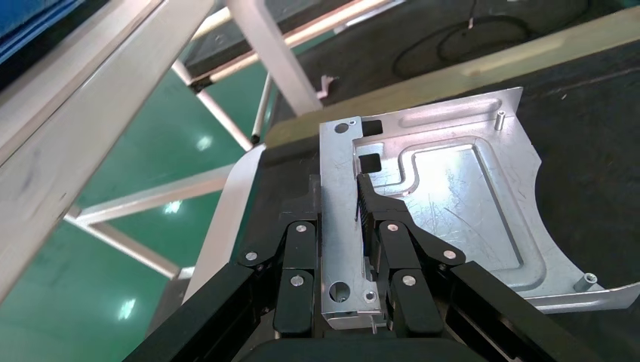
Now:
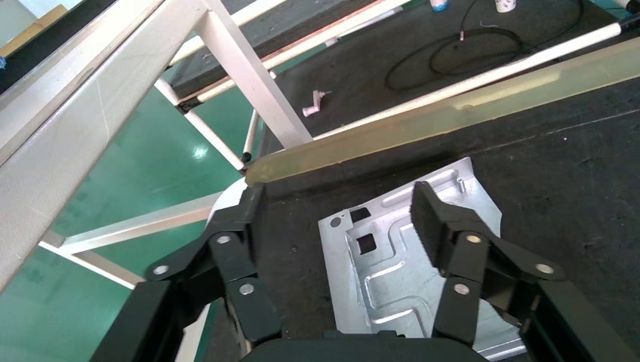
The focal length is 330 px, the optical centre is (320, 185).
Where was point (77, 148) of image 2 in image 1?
[132, 83]
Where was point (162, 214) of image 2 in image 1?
[177, 186]
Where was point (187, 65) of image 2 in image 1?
[200, 46]
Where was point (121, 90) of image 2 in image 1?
[165, 39]
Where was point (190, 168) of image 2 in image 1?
[196, 153]
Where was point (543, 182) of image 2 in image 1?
[542, 133]
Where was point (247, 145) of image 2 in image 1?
[255, 127]
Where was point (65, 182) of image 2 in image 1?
[124, 110]
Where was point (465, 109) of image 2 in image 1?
[472, 75]
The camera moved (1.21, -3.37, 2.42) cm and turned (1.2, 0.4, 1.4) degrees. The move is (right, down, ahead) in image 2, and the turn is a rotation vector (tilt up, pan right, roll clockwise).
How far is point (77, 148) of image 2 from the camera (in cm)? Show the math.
Match in image 1: (132, 83)
Lens distortion: small
With the camera's turn undone = (132, 83) rotated by (-1.2, -0.4, -1.4) degrees = (128, 95)
Disparity in y = 95 - 148 = -53 px
Pixels from centre = 95 - 185 = -90 px
Depth = (focal length * move down - pixels from centre * move ahead) / disparity = (330 * (-3.37) - (-90) * 2.42) / (-53) = (-1112.1 - (-217.8)) / (-53) = -894.3 / (-53) = 16.9 cm
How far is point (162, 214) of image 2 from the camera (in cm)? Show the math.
Match in image 1: (177, 186)
Lens distortion: small
With the camera's turn undone = (177, 186) rotated by (-1.2, -0.4, -1.4) degrees = (174, 196)
Disparity in y = 196 - 214 = -18 px
Pixels from centre = 196 - 185 = 11 px
Depth = (focal length * move down - pixels from centre * move ahead) / disparity = (330 * (-3.37) - 11 * 2.42) / (-18) = (-1112.1 - 26.62) / (-18) = -1138.72 / (-18) = 63.3 cm
